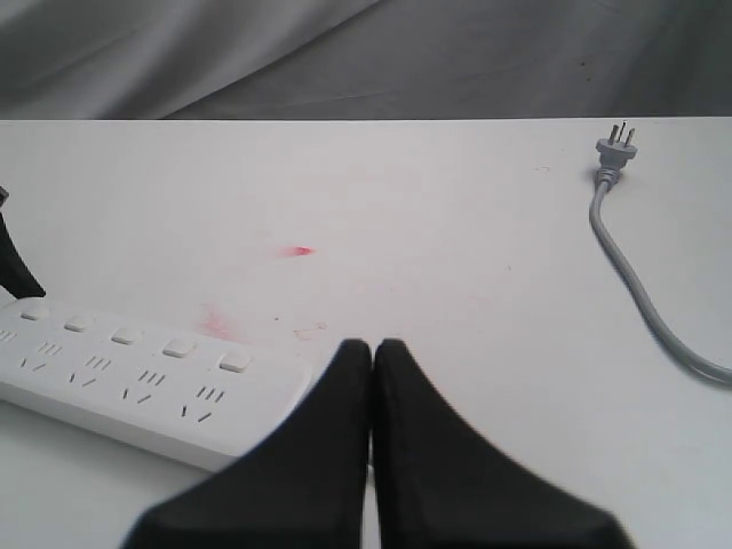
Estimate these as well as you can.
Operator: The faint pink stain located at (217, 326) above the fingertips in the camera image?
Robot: yes
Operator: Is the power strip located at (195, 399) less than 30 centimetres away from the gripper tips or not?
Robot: yes
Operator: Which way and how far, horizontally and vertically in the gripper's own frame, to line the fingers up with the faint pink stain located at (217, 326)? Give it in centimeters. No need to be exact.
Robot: left by 10 centimetres and down by 12 centimetres
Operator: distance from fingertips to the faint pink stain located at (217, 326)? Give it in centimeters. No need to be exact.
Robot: 31 centimetres
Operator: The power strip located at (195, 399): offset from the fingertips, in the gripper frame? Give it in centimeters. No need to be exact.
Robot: left by 9 centimetres, down by 11 centimetres and forward by 17 centimetres
